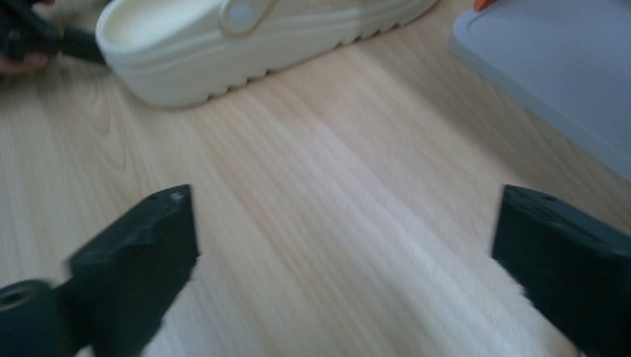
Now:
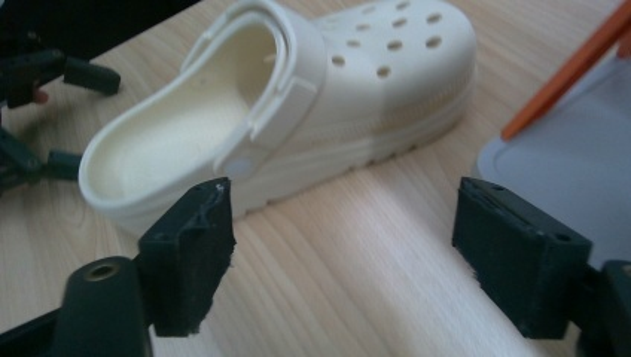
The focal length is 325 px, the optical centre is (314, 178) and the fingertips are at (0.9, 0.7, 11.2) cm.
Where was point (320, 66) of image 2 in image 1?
out of view
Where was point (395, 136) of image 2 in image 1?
[379, 9]
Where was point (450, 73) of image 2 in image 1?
out of view
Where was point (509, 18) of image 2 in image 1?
out of view
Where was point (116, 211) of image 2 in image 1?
[127, 57]
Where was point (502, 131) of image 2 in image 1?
[474, 3]
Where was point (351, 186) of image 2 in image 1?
[346, 62]
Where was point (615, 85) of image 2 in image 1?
out of view
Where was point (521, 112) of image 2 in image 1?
out of view
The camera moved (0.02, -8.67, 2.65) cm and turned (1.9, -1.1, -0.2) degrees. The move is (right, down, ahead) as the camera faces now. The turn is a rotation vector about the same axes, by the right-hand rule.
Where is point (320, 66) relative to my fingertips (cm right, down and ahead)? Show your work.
Same point in image 1: out of view, so can't triangulate
Estimated depth ≈ 15.2 cm
Right of the camera = (x − centre x) × depth ÷ focal length = (320 − 314) × 15.2 ÷ 325 = 0.3 cm
Down from the camera = (y − centre y) × depth ÷ focal length = (66 − 178) × 15.2 ÷ 325 = -5.2 cm
From the fingertips = (right, down, depth) − fingertips = (0.3, -5.2, 15.2) − (0.9, 0.7, 11.2) = (-0.6, -5.9, 4.0) cm
Is that point where the fingertips would close? no
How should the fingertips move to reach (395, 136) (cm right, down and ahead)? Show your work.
Same point in image 1: (379, 9)
Lens distortion: small
With the camera's turn undone = (379, 9) rotated by (-1.9, 1.1, 0.2) degrees = (385, 22)
Shift in y = 22 − 136 = -114 px
Pixels from centre = 22 − 178 = -156 px
Depth = (focal length × move down − pixels from centre × move ahead) ÷ shift = (325 × (-8.67) − (-156) × 2.65) ÷ (-114) = (-2817.75 − (-413.4)) ÷ (-114) = -2404.35 ÷ (-114) = 21.1 cm
Right of the camera = (x − centre x) × depth ÷ focal length = (395 − 314) × 21.1 ÷ 325 = 5.3 cm
Down from the camera = (y − centre y) × depth ÷ focal length = (136 − 178) × 21.1 ÷ 325 = -2.7 cm
From the fingertips = (right, down, depth) − fingertips = (5.3, -2.7, 21.1) − (0.9, 0.7, 11.2) = (4.4, -3.4, 9.9) cm
Is that point where the fingertips would close? no
